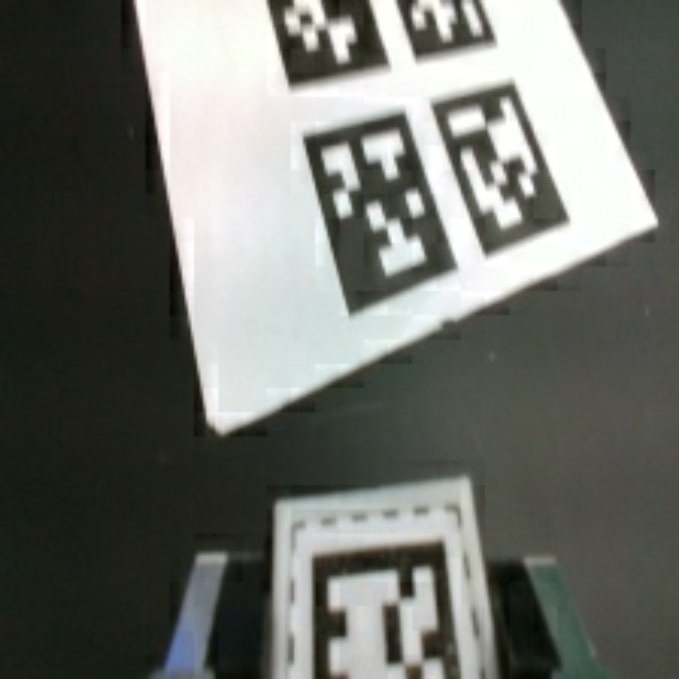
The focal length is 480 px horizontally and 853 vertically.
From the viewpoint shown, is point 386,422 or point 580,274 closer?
point 386,422

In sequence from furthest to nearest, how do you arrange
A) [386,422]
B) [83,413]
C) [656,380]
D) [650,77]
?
[650,77] > [656,380] > [386,422] > [83,413]

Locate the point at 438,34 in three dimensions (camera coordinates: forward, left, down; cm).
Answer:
(22.7, -4.4, -8.0)

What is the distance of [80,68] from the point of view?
0.174 metres

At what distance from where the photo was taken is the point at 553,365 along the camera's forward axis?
0.185 m

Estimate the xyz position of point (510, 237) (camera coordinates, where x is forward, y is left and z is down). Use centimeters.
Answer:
(20.0, -6.9, -2.3)

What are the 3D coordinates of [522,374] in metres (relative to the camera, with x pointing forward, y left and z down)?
(0.180, -0.067, 0.008)

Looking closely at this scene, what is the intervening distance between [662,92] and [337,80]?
0.605ft

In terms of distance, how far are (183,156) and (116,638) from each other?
94 mm

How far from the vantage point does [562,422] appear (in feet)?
0.584

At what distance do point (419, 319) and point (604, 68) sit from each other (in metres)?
0.153

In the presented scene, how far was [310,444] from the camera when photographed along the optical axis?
0.499 feet

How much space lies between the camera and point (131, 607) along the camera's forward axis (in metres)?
0.127

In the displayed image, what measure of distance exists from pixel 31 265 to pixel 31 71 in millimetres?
47

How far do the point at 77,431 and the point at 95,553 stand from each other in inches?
0.84

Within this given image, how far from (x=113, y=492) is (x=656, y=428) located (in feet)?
0.637

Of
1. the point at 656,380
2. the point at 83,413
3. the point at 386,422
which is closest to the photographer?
the point at 83,413

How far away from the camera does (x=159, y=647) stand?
0.126 metres

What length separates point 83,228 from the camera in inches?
6.13

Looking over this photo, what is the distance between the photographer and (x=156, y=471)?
13.9cm

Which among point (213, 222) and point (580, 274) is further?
point (580, 274)

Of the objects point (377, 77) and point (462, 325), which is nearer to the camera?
point (462, 325)

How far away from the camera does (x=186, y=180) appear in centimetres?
17.0
